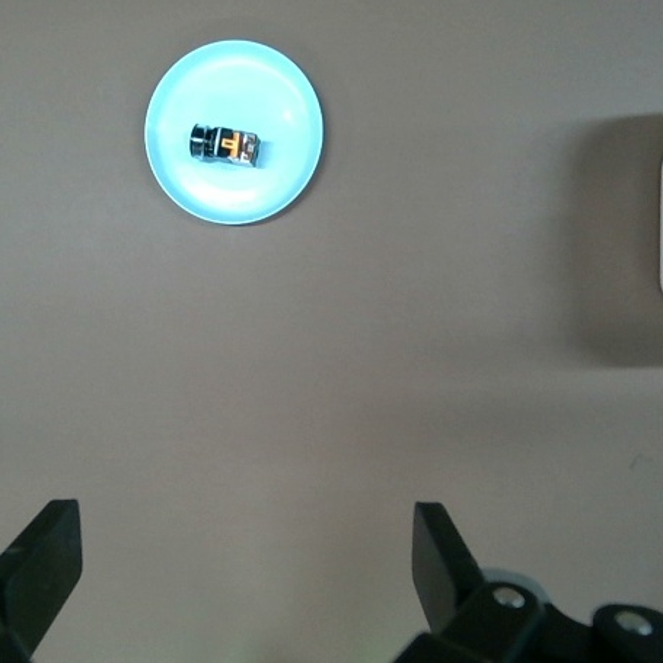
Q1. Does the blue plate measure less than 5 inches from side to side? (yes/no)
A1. No

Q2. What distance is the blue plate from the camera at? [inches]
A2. 23.0 inches

